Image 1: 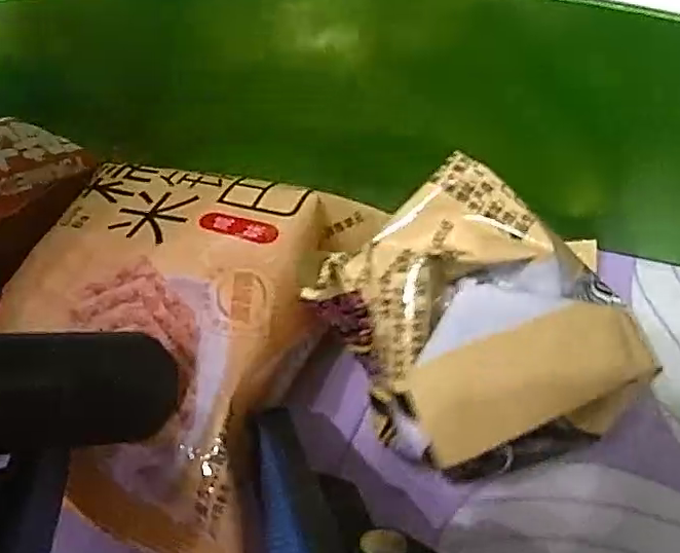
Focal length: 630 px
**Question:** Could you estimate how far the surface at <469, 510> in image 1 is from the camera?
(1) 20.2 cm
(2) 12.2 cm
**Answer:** (2)

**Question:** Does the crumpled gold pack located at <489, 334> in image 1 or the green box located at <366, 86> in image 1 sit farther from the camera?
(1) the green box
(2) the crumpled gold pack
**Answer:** (1)

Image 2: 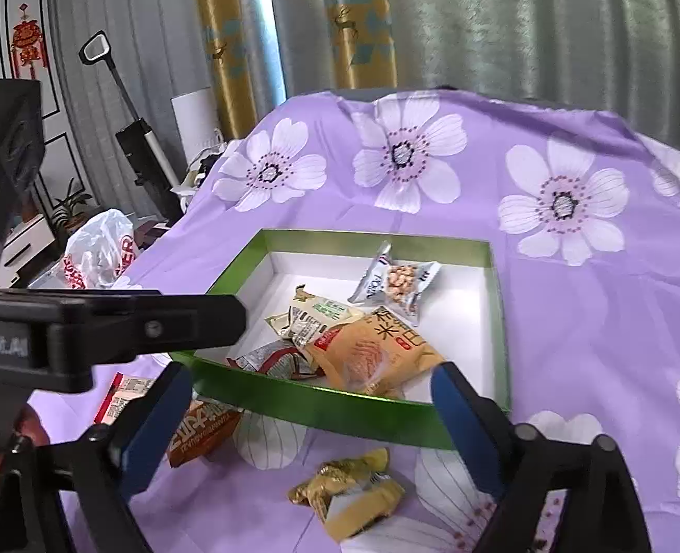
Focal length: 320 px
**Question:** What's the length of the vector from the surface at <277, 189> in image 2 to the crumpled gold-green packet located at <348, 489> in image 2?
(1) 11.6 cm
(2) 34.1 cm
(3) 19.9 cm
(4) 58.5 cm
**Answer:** (4)

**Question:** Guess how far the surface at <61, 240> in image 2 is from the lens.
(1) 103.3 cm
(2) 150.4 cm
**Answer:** (2)

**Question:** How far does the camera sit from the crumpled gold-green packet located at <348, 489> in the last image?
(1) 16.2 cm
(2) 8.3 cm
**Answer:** (1)

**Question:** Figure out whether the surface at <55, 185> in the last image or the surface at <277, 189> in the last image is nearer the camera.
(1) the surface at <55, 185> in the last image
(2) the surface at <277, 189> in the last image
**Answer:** (2)

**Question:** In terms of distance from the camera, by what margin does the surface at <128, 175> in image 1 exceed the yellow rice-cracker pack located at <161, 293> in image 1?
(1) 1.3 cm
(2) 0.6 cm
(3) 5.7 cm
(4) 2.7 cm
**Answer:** (4)

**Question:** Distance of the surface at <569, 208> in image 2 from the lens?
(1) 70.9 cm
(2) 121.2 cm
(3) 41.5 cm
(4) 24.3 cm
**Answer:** (3)

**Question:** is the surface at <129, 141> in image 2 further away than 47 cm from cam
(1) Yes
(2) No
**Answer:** (1)

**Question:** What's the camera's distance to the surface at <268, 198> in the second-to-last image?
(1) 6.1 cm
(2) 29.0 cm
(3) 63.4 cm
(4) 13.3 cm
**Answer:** (4)

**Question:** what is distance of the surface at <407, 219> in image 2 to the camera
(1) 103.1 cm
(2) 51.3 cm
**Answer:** (2)

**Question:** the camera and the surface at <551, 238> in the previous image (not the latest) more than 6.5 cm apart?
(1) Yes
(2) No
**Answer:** (1)

